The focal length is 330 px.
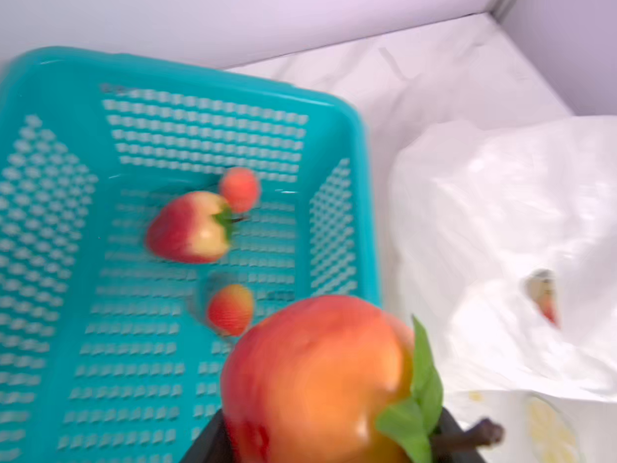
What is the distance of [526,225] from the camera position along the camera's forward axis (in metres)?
0.203

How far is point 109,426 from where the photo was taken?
0.856 feet

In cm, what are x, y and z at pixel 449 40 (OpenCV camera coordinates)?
(24.0, -30.2, 55.4)

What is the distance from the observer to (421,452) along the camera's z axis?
0.221 feet

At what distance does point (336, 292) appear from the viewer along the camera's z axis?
0.272 meters

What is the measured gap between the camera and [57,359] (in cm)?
26.7

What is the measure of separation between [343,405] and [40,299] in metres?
0.275

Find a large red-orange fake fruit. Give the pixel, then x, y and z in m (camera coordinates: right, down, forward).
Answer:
(319,397), at (0.003, 0.035, 0.074)

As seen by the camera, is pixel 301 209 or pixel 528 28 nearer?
pixel 301 209

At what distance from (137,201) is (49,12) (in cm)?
16.7

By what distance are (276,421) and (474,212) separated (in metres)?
0.181

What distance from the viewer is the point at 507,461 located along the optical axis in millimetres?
293

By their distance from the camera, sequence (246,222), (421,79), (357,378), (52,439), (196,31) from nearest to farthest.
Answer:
(357,378) < (52,439) < (246,222) < (196,31) < (421,79)

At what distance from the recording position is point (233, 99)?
291mm

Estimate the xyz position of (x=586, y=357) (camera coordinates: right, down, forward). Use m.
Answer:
(0.162, 0.069, 0.180)

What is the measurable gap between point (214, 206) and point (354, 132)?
0.134 m

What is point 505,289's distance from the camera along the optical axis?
0.615 ft

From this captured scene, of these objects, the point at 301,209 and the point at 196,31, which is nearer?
the point at 301,209
